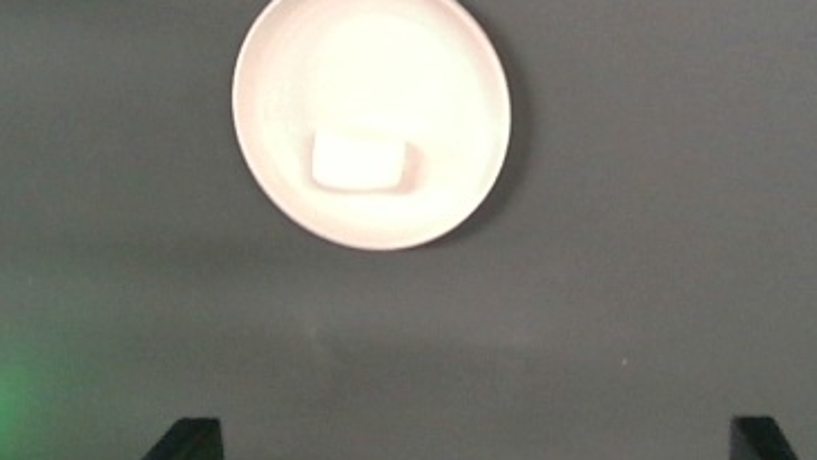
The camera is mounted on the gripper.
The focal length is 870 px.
What's the camera's distance to the plate located at [371, 85]? Measure in centimetres.

about 60.5 cm

What's the plate located at [371, 85]'s width? Measure in centimetres.

about 19.6 cm

